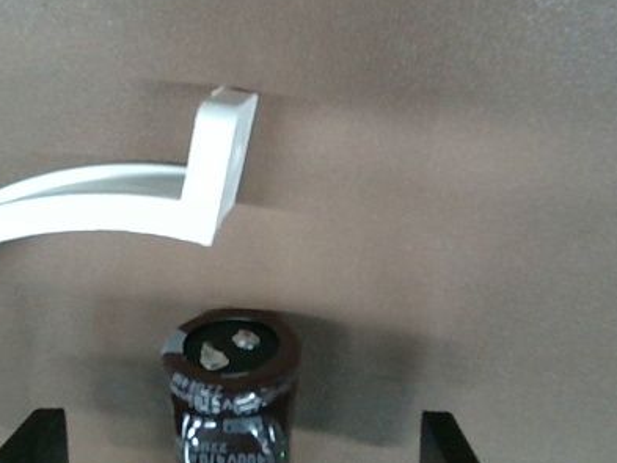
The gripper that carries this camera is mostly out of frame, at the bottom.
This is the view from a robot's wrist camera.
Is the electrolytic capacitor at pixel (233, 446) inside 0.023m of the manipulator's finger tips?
no

